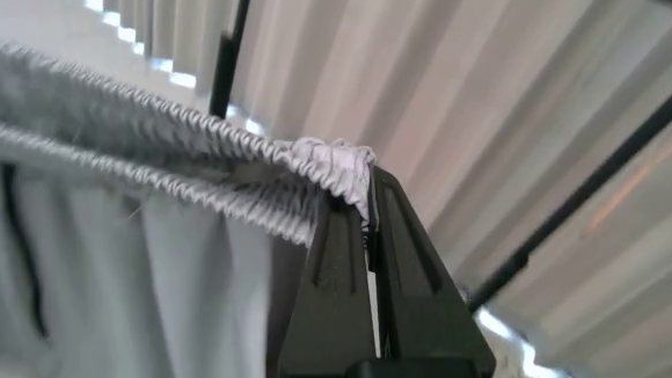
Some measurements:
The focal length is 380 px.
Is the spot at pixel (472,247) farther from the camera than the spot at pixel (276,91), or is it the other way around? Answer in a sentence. For the spot at pixel (472,247) versus the spot at pixel (276,91), the deeper object is the spot at pixel (276,91).
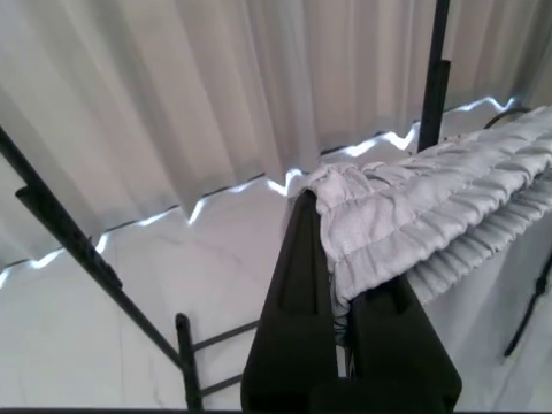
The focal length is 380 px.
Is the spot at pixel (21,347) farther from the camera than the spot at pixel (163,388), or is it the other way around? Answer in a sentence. For the spot at pixel (21,347) versus the spot at pixel (163,388), the deeper object is the spot at pixel (21,347).
